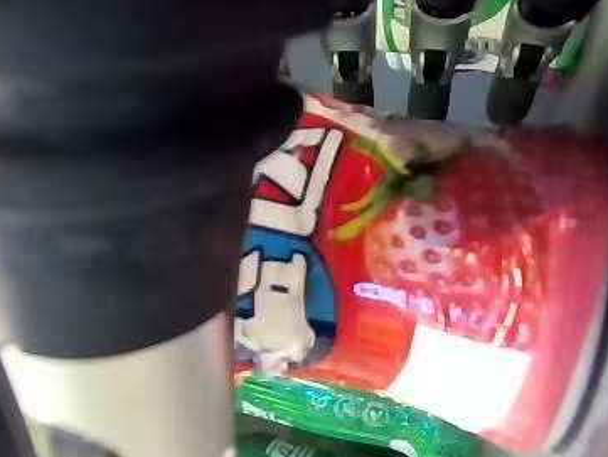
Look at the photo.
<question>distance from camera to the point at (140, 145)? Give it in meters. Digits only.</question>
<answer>0.055</answer>
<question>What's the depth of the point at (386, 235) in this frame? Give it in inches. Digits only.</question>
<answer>4.2</answer>
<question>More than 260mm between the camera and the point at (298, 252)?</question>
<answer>Nope</answer>
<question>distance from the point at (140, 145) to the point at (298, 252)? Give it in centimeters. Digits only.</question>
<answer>5.6</answer>
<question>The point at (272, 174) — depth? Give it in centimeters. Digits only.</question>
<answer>11.0</answer>
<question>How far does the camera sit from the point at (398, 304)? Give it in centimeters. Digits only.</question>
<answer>10.6</answer>
